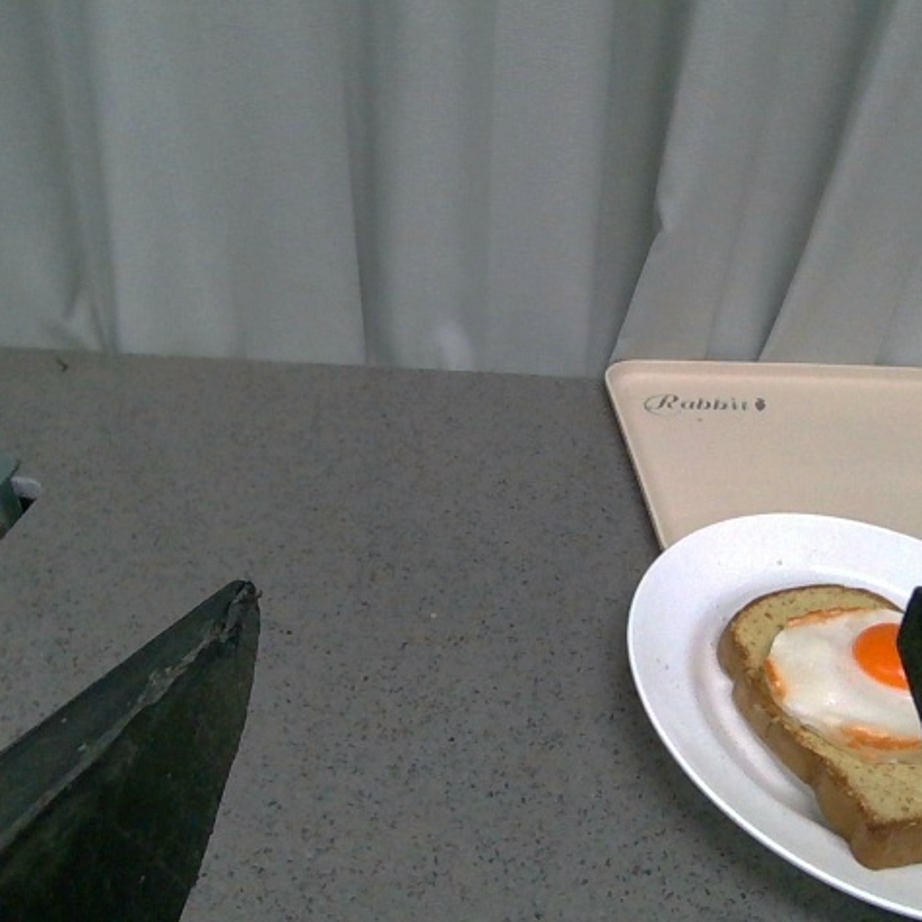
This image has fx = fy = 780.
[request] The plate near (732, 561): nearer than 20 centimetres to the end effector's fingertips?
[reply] No
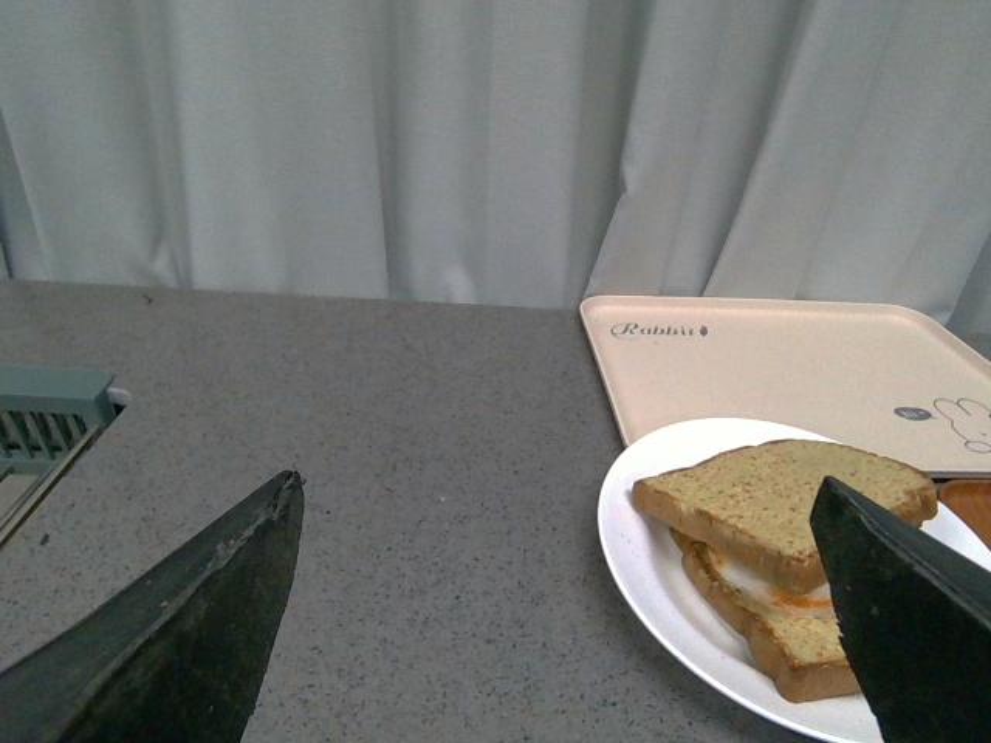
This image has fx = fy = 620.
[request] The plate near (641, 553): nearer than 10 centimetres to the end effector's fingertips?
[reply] No
